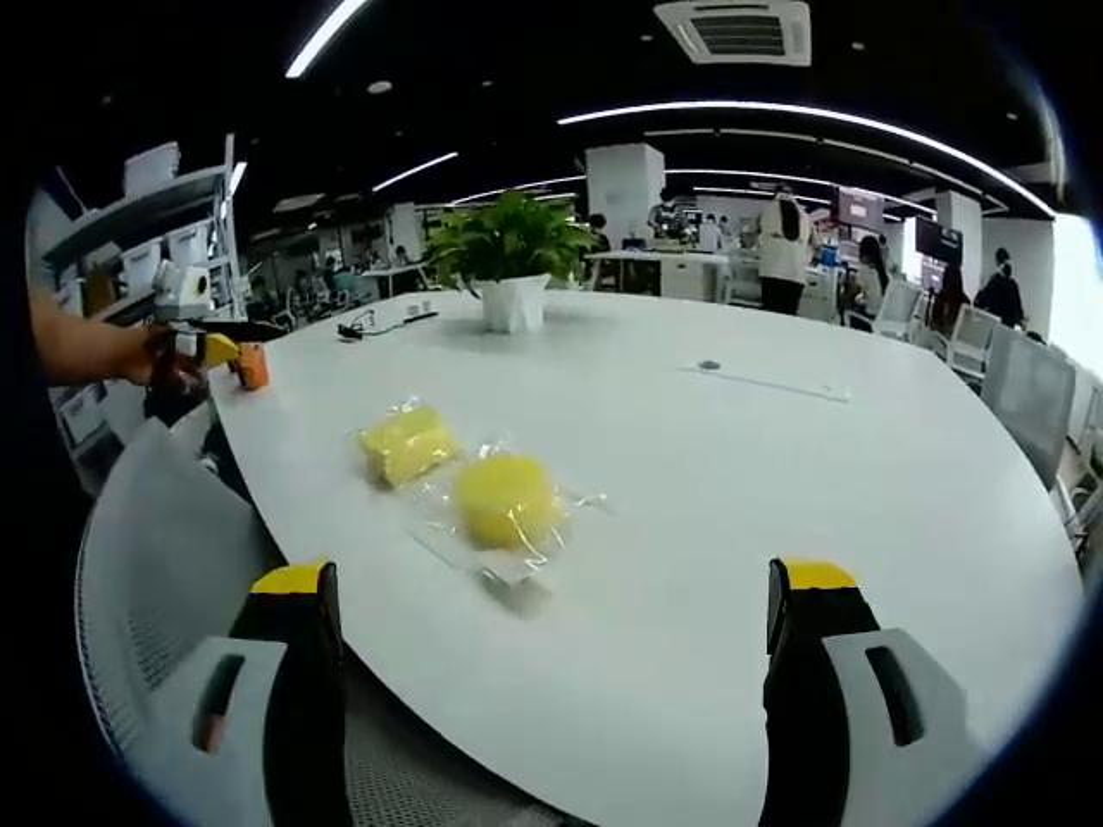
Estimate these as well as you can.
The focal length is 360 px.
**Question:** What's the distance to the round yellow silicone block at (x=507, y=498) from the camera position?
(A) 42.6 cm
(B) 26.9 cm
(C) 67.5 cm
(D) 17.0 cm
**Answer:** B

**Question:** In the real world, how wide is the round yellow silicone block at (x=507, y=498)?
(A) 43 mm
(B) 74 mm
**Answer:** B

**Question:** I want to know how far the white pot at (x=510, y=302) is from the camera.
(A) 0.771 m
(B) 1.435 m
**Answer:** A

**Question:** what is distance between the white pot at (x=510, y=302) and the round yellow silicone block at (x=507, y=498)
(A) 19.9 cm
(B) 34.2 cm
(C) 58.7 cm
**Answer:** C

